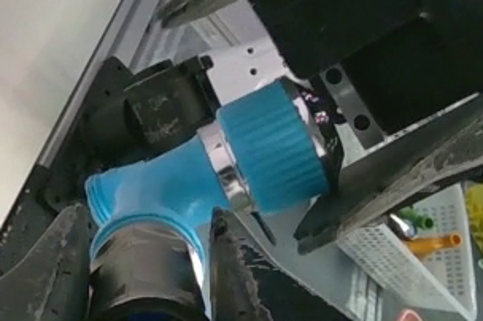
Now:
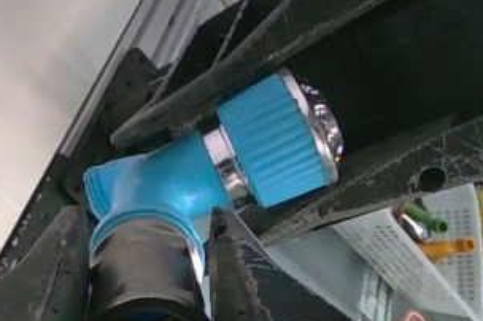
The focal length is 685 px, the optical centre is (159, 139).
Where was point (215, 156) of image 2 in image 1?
moved
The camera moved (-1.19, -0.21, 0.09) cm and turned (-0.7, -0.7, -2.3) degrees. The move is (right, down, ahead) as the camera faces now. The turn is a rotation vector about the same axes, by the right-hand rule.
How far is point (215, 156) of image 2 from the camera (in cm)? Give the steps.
Match in image 1: it moved, so can't triangulate
Depth by eye ≈ 20.6 cm
